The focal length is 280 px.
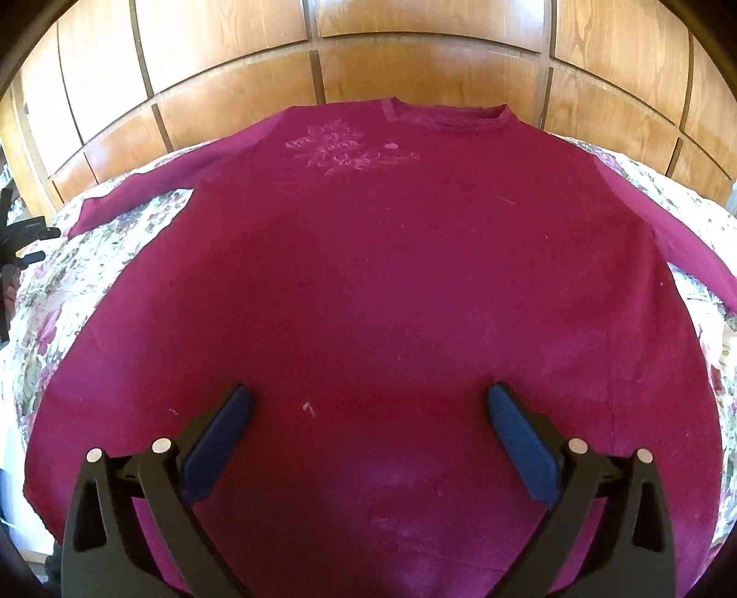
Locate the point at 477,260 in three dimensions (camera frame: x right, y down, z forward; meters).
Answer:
(0.052, -0.023, 0.127)

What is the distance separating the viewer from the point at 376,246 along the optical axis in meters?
0.138

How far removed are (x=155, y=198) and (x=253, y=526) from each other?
37.1 centimetres

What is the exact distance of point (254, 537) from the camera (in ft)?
0.212

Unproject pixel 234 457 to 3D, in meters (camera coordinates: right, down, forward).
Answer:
(-0.046, 0.052, 0.081)

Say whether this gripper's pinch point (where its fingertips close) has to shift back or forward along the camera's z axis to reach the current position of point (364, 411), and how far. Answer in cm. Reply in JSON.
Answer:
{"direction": "back", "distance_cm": 4.1}

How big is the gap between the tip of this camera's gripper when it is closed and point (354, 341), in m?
0.035

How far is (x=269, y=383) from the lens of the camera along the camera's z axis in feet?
0.317

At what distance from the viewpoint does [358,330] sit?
0.356 feet

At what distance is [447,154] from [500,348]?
17.8 cm

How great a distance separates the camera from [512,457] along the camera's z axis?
0.072m

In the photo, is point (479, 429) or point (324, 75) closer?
point (479, 429)

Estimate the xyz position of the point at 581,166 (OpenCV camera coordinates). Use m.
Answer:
(0.218, -0.145, 0.201)

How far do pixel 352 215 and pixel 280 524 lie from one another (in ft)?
0.502

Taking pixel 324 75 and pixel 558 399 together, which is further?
pixel 324 75

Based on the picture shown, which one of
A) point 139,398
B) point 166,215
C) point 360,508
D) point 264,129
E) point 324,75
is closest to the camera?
point 360,508

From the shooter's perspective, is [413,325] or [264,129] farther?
[264,129]

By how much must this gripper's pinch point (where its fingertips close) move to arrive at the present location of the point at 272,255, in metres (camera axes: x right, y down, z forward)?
(-0.051, -0.065, 0.013)

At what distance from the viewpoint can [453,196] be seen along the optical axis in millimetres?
163

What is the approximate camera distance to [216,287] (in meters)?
0.131

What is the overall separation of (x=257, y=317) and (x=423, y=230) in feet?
0.306

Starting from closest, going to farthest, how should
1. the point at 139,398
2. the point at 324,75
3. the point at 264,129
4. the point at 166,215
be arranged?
the point at 139,398 < the point at 166,215 < the point at 264,129 < the point at 324,75

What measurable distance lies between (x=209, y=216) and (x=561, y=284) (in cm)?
22.8

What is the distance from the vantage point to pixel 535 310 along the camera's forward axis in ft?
0.349

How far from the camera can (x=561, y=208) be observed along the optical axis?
153 millimetres

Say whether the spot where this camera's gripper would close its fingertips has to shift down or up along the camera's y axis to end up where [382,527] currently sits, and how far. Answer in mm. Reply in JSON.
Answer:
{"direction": "down", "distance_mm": 30}

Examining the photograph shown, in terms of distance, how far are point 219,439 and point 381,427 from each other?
5.2cm
